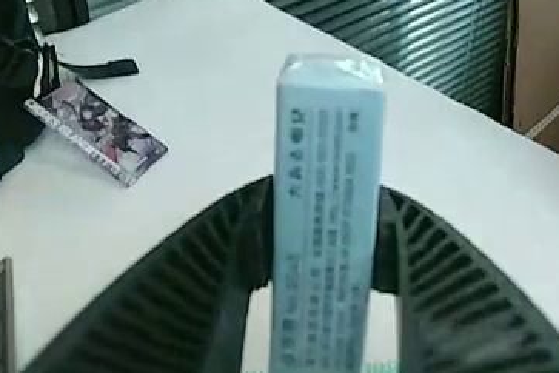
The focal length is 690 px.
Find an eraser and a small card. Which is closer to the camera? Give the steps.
Eraser: at (327, 241), depth: about 12.1 cm
Small card: at (94, 120), depth: about 57.1 cm
Comparison: 12.1 < 57.1
Closer to the camera: eraser
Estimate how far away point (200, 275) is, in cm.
10.1
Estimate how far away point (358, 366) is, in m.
0.132
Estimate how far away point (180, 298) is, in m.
0.095
